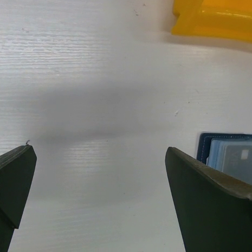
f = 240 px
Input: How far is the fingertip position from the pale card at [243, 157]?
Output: 7.7 inches
